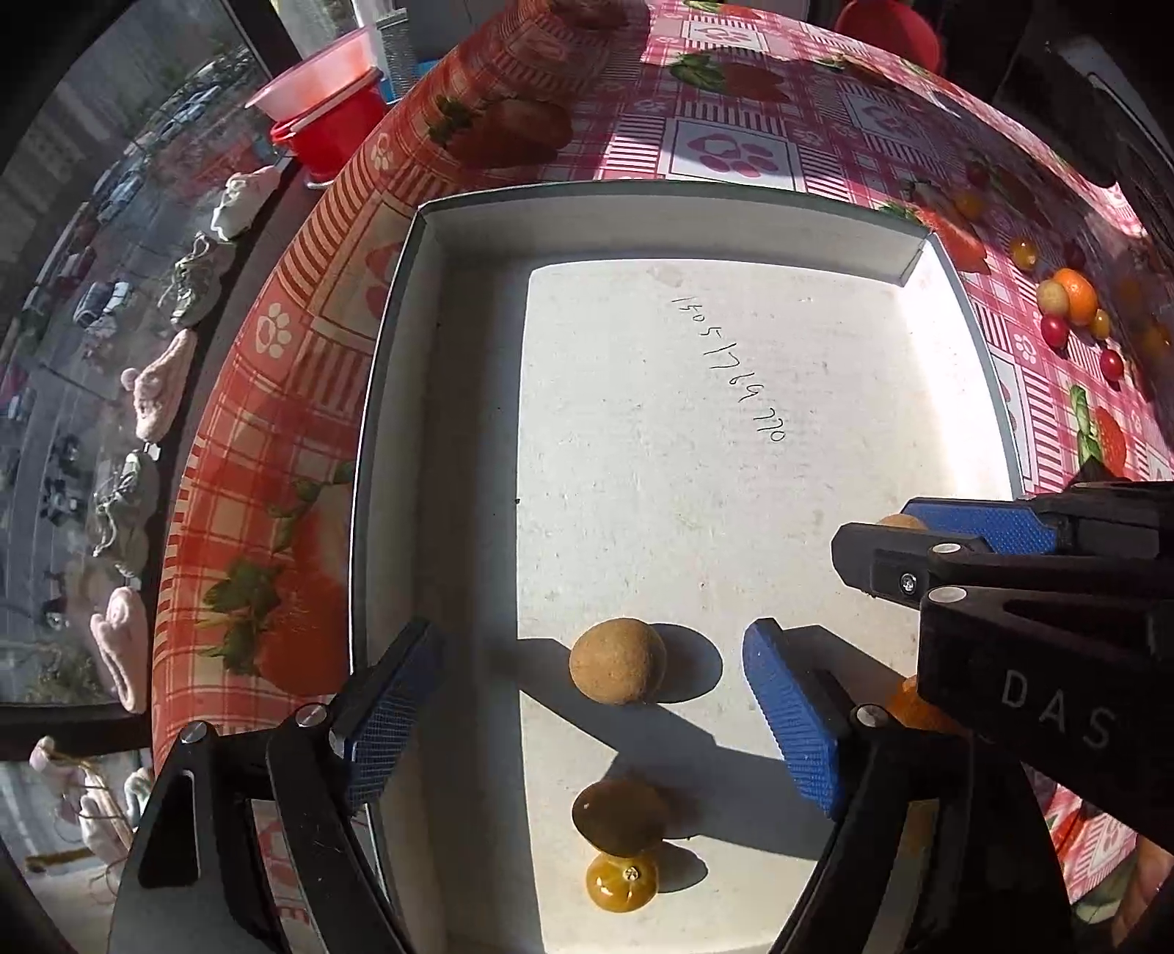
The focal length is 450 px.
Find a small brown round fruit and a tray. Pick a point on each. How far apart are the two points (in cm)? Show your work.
Small brown round fruit: at (617, 660), depth: about 11.2 cm
Tray: at (572, 455), depth: about 14.5 cm
Difference in the image plane: about 5.7 cm
Depth difference = 14.5 - 11.2 = 3.3 cm
Total distance = sqrt(difference in the image plane^2 + depth difference^2) = sqrt(5.7^2 + 3.3^2) = 6.6 cm
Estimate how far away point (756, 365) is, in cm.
14.8
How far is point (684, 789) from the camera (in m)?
0.122
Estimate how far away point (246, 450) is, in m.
0.117
